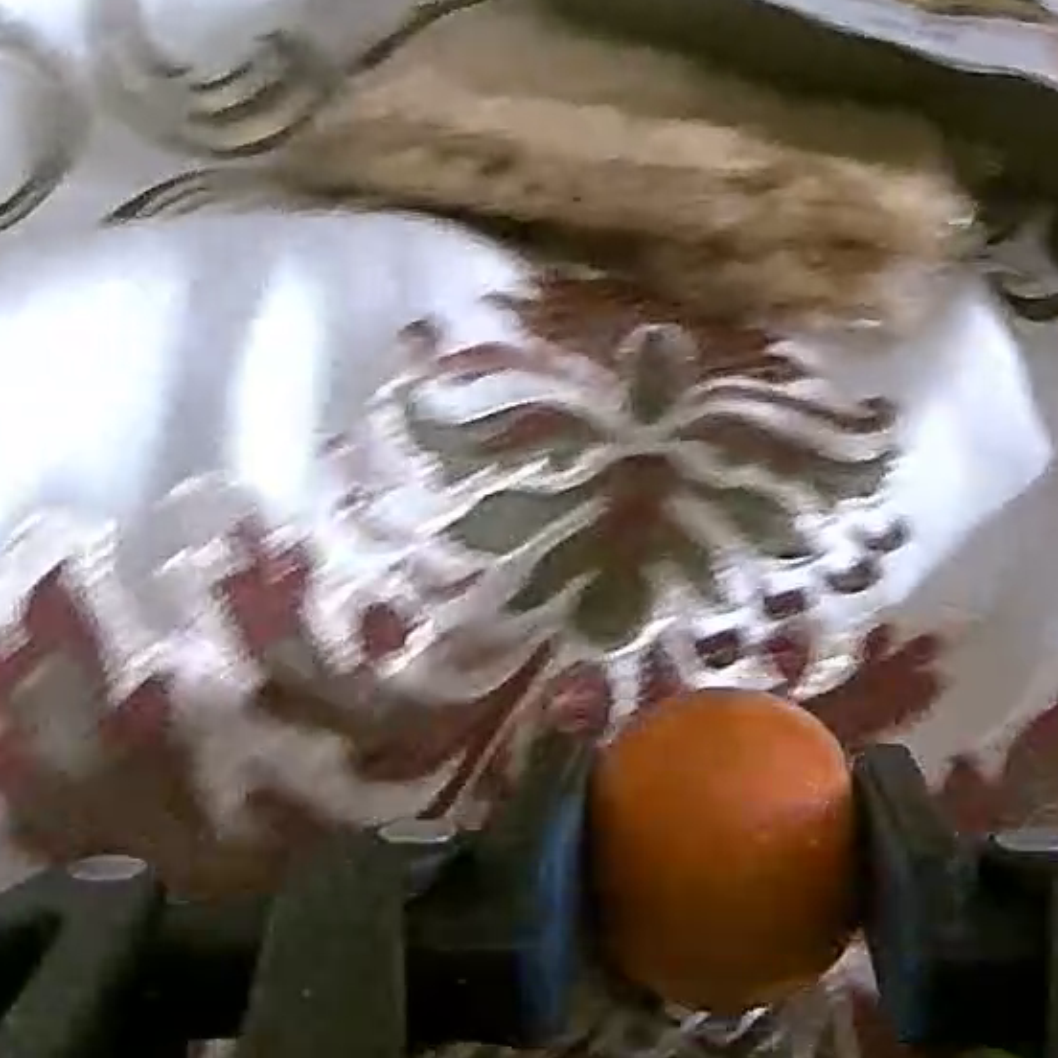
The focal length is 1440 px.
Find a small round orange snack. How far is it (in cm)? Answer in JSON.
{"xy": [727, 823], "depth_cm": 11.8}
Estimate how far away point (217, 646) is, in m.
0.156
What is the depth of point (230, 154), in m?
0.227
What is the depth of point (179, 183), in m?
0.219
